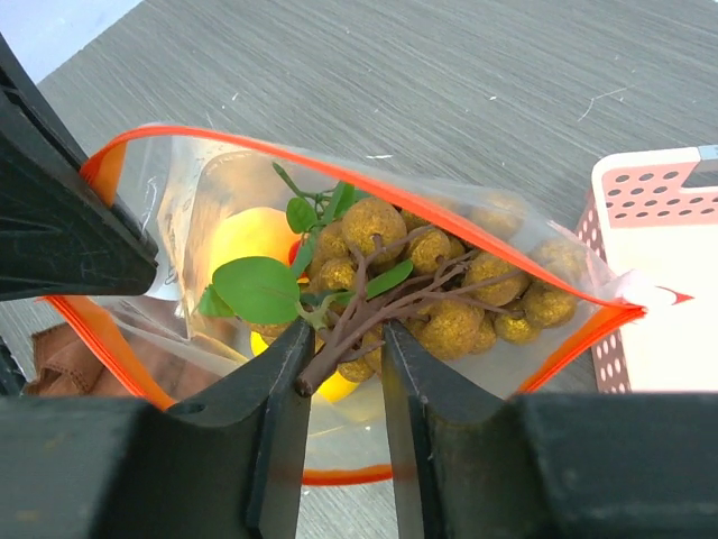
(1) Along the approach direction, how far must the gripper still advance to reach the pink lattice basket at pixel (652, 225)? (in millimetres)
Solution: 165
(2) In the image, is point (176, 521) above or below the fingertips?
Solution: below
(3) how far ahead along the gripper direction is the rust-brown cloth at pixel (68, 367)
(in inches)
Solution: 2.7
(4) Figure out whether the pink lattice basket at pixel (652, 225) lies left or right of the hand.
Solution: right
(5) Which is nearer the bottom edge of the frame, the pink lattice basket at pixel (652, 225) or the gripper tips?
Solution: the gripper tips
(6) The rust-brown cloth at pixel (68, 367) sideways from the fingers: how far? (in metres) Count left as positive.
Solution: 0.202
